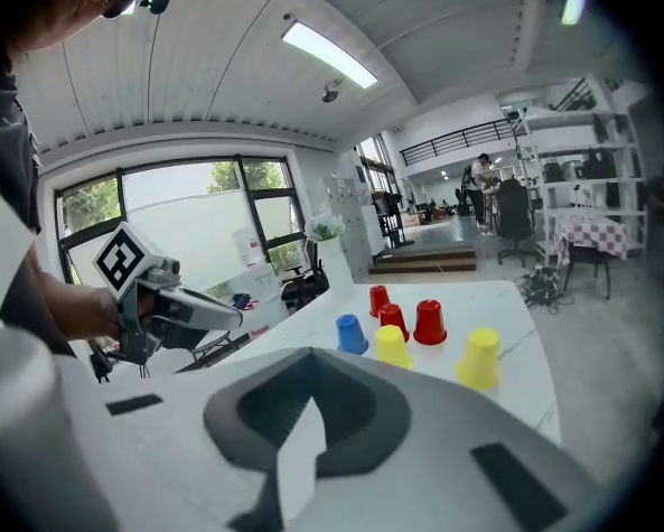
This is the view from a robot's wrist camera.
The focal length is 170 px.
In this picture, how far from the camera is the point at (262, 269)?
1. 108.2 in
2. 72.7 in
2. 72.7 in

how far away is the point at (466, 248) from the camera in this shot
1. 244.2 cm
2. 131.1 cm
1. 244.2 cm

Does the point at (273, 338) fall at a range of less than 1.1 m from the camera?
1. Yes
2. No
1. Yes

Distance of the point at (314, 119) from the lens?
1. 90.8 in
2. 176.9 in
1. 90.8 in

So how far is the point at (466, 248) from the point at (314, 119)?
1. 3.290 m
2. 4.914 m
1. 3.290 m

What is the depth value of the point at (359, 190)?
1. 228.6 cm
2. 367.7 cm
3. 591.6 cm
2. 367.7 cm

